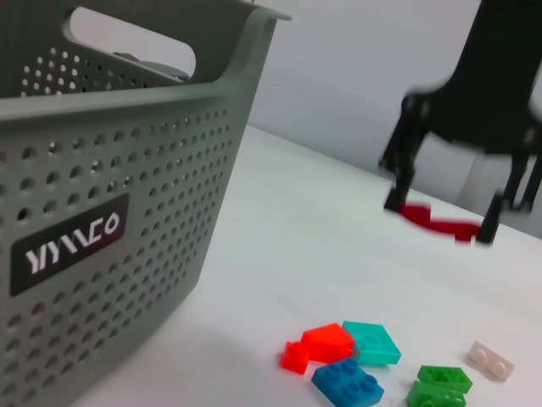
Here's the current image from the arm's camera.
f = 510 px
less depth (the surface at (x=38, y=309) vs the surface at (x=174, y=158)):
surface at (x=38, y=309)
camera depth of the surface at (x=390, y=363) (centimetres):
34.9
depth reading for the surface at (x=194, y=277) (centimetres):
34.2
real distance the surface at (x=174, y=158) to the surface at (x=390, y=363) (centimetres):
21.1
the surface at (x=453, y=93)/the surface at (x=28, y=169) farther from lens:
surface at (x=453, y=93)
